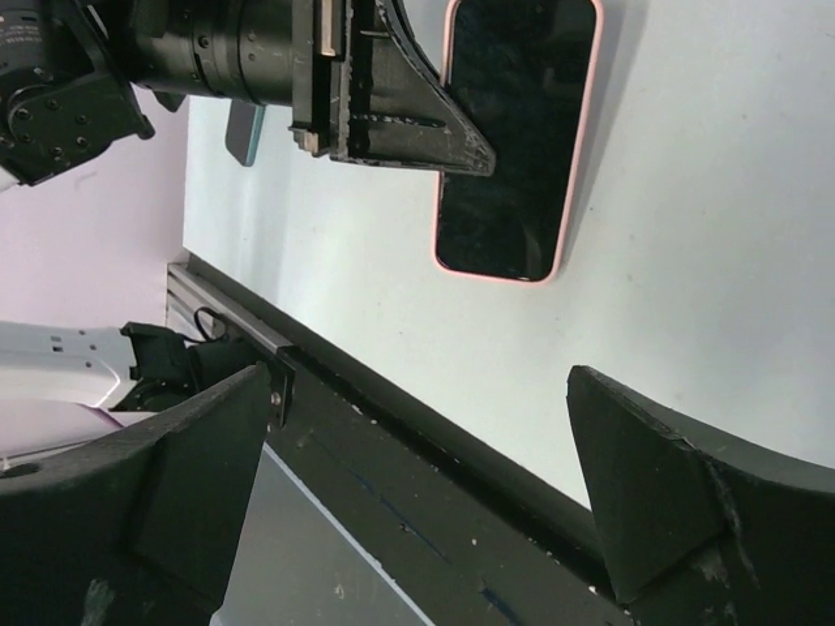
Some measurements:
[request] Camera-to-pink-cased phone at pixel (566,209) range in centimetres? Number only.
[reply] 27.9
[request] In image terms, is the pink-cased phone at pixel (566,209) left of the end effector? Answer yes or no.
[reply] No.
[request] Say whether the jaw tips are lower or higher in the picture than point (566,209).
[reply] Lower.
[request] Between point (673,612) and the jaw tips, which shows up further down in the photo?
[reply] Point (673,612).
